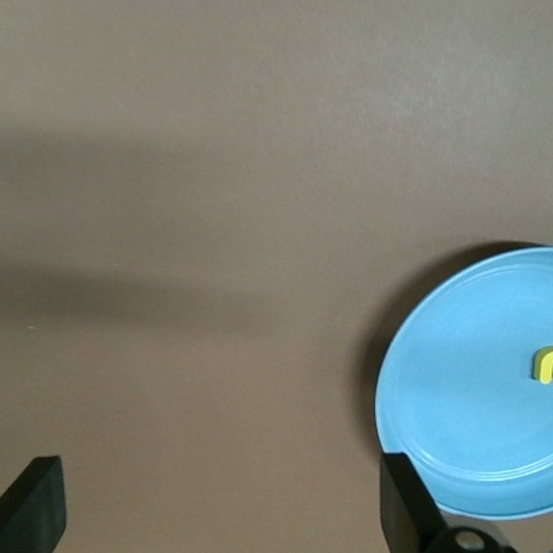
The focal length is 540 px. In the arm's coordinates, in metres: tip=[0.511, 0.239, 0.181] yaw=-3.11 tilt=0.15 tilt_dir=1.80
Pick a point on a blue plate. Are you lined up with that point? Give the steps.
Blue plate: at (503, 445)
Going straight down, the gripper lands at: (229, 285)
Error right in the picture ~ 0.191 m
Error up in the picture ~ -0.121 m
Picture right, in the arm's axes = (cos(yaw), sin(yaw)) = (cos(-3.11), sin(-3.11)) = (-1.000, -0.032)
Picture up, in the arm's axes = (-sin(yaw), cos(yaw)) = (0.032, -1.000)
Move = error right * picture right + error up * picture up = 0.191 * (-1.000, -0.032) + (-0.121) * (0.032, -1.000) = (-0.195, 0.115) m
Goal = tip + move = (0.511, 0.239) + (-0.195, 0.115) = (0.316, 0.354) m
Distance to move = sqrt((-0.195)**2 + 0.115**2) = 0.226 m
Lined up (within 0.02 m)? 0.226 >= 0.02, so no
